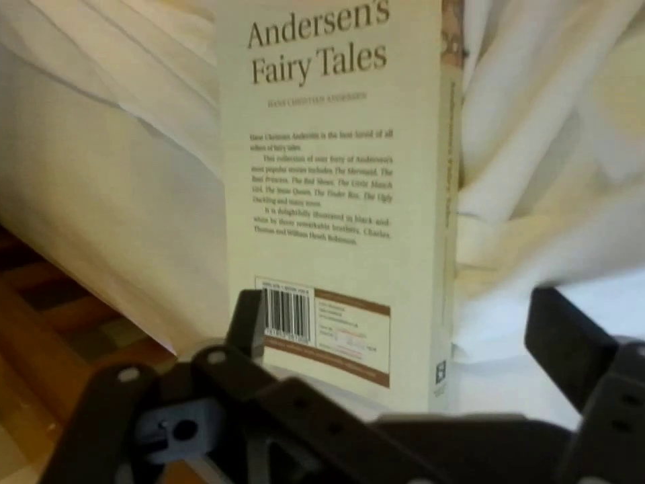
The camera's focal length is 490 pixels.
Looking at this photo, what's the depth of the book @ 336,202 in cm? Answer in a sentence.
The camera sees the book @ 336,202 at a depth of 24.2 centimetres.

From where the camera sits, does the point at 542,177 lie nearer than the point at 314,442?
no

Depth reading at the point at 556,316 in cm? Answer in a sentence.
The range from the camera to the point at 556,316 is 14.3 centimetres.

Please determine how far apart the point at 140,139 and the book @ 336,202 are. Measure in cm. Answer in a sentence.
The 3D distance between the point at 140,139 and the book @ 336,202 comes to 21.7 centimetres.

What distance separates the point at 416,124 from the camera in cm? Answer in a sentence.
The point at 416,124 appears at a camera distance of 20.2 centimetres.

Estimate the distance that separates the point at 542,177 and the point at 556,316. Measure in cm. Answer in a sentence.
The point at 542,177 and the point at 556,316 sit about 7.2 centimetres from each other.

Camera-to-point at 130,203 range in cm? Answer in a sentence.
The estimated depth of the point at 130,203 from the camera is 41.8 centimetres.

